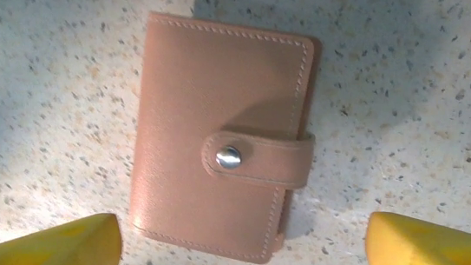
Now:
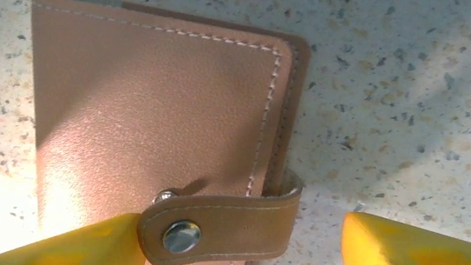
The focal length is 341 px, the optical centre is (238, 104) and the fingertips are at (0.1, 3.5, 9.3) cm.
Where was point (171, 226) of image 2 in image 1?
[222, 148]
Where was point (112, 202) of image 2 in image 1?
[187, 135]
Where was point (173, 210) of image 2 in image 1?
[225, 138]
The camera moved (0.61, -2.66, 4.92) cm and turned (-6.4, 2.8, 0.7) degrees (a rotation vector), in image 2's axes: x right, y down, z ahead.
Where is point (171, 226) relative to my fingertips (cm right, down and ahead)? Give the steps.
Same point in image 1: (222, 148)
Lens distortion: small
Corrected for the turn = (222, 148) rotated by (6.4, -2.8, -0.7) degrees = (206, 110)
Shift in y = 110 - 226 = -116 px
Pixels from centre = 110 - 104 = 6 px
Depth = (focal length * move down - pixels from centre * move ahead) / shift = (341 * (-2.66) - 6 * 4.92) / (-116) = (-907.06 - 29.52) / (-116) = -936.58 / (-116) = 8.1 cm
Right of the camera = (x - centre x) * depth / focal length = (171 - 238) * 8.1 / 341 = -1.6 cm
Down from the camera = (y - centre y) * depth / focal length = (226 - 104) * 8.1 / 341 = 2.9 cm
From the fingertips = (right, down, depth) - fingertips = (-1.6, 2.9, 8.1) - (0.1, 3.5, 9.3) = (-1.7, -0.6, -1.2) cm
Is that point where the fingertips would close? maybe
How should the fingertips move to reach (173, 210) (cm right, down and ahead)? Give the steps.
Same point in image 1: (225, 138)
Lens distortion: small
Corrected for the turn = (225, 138) rotated by (6.4, -2.8, -0.7) degrees = (209, 100)
Shift in y = 100 - 210 = -110 px
Pixels from centre = 100 - 104 = -4 px
Depth = (focal length * move down - pixels from centre * move ahead) / shift = (341 * (-2.66) - (-4) * 4.92) / (-110) = (-907.06 - (-19.68)) / (-110) = -887.38 / (-110) = 8.1 cm
Right of the camera = (x - centre x) * depth / focal length = (173 - 238) * 8.1 / 341 = -1.5 cm
Down from the camera = (y - centre y) * depth / focal length = (210 - 104) * 8.1 / 341 = 2.5 cm
From the fingertips = (right, down, depth) - fingertips = (-1.5, 2.5, 8.1) - (0.1, 3.5, 9.3) = (-1.6, -1.0, -1.2) cm
Is that point where the fingertips would close? maybe
